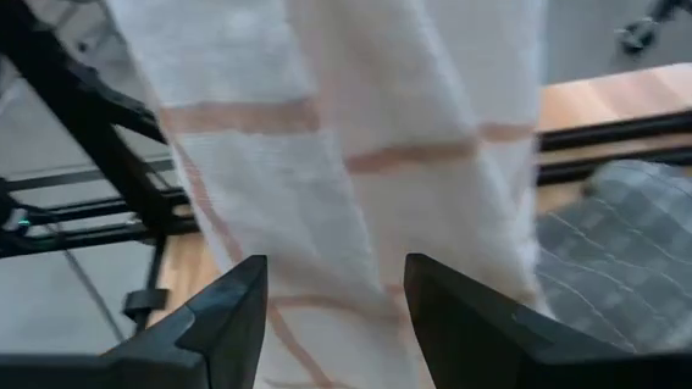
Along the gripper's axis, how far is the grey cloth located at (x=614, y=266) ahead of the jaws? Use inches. 8.1 in.
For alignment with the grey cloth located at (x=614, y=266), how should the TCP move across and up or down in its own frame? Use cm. It's 26.3 cm right and 10.9 cm down.
